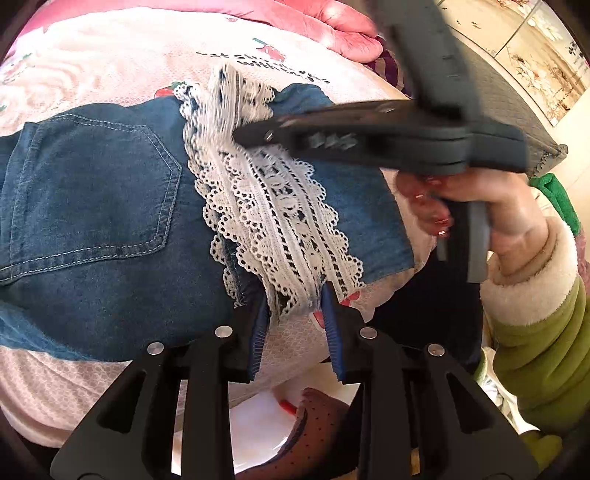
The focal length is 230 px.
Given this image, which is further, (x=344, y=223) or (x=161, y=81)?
(x=161, y=81)

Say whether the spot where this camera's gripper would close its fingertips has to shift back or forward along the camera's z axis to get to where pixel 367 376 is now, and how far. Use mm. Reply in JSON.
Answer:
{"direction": "back", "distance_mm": 69}

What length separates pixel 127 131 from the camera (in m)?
0.109

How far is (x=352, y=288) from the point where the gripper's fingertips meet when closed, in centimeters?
3.5

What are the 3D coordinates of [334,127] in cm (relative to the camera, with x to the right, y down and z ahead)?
(1.4, -3.9, 7.4)

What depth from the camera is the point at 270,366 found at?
0.423ft

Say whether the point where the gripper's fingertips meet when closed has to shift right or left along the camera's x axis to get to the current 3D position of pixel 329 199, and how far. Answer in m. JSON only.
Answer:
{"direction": "right", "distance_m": 0.024}

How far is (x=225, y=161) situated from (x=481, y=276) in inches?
7.97

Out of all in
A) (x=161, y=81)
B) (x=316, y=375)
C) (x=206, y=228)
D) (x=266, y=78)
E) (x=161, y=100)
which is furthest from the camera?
(x=316, y=375)

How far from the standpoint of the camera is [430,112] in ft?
0.231

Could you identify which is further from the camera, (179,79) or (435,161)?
(179,79)

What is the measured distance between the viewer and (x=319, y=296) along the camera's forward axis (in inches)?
4.78

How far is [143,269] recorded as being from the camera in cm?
8.7

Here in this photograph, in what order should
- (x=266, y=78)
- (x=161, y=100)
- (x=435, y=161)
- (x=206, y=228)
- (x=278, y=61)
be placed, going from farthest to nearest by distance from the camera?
1. (x=278, y=61)
2. (x=266, y=78)
3. (x=161, y=100)
4. (x=206, y=228)
5. (x=435, y=161)

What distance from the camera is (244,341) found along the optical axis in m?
0.077

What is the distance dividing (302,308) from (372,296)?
3.80 inches

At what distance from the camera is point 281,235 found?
124 mm

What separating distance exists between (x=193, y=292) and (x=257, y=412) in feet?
1.786

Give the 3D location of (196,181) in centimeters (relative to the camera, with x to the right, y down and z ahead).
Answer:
(-5.8, -3.2, 12.3)

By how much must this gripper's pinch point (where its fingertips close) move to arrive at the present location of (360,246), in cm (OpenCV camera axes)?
(4.7, -2.7, 2.6)

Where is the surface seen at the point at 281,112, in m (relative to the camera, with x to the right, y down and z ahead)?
(-0.012, -0.113, 0.188)

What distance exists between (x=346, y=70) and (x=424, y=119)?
56.3 centimetres

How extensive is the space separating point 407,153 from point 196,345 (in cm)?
10.4

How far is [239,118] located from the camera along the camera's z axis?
0.152 m

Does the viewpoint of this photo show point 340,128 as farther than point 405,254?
No

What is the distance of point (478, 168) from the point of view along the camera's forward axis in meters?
0.072
